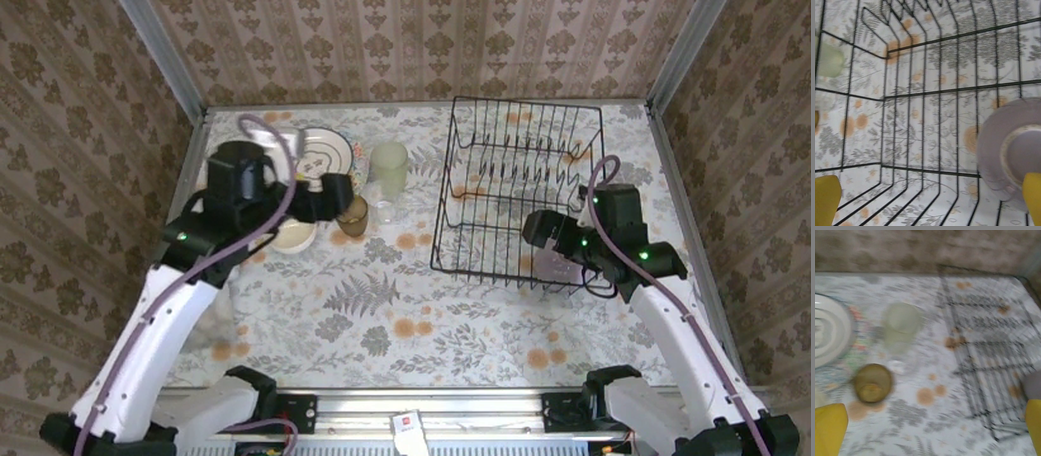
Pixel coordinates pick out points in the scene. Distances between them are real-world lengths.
Input: Could you work out the distance between the point at (828, 258) and the point at (965, 242)?
Output: It comes to 43.3 cm.
Input: depth check: the point at (1016, 298) beyond the point at (971, 439)?
Output: yes
Input: which one closer to camera, the point at (965, 242) or the point at (881, 315)?
Output: That would be the point at (881, 315).
Input: Need depth of the point at (1020, 250) from the camera.
Output: Close to 73.7 cm.
Input: What depth does the camera see the point at (828, 258) at?
Output: Depth: 51.5 cm.
Input: Determine whether the point at (976, 376) is located at a distance greater than 90 cm from the camera.
Output: no
Input: Estimate the true distance between the point at (1020, 250) and the point at (971, 439).
Output: It's about 73.6 cm.
Input: What's the length of the vector from the point at (976, 376) to the point at (881, 315)?
Output: The distance is about 30.7 cm.
